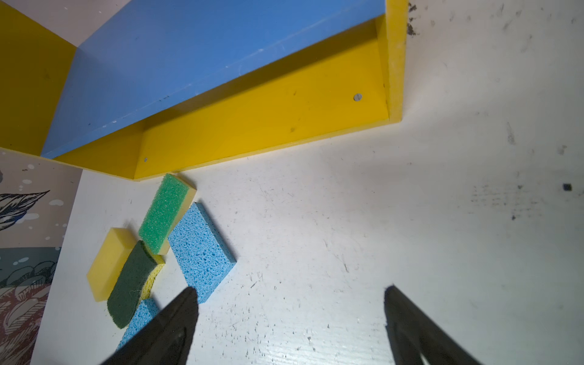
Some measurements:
- If the goal is alignment with the light blue sponge @ (205, 260), is the correct sideways move for the gripper right or left?
- left
- If the robot picked up the light blue sponge @ (205, 260) and carried it over to the green sponge @ (175, 194), would it move up or down in the image?
- up
- which way do i move the gripper sideways to line up with the green sponge @ (175, 194)?
- left
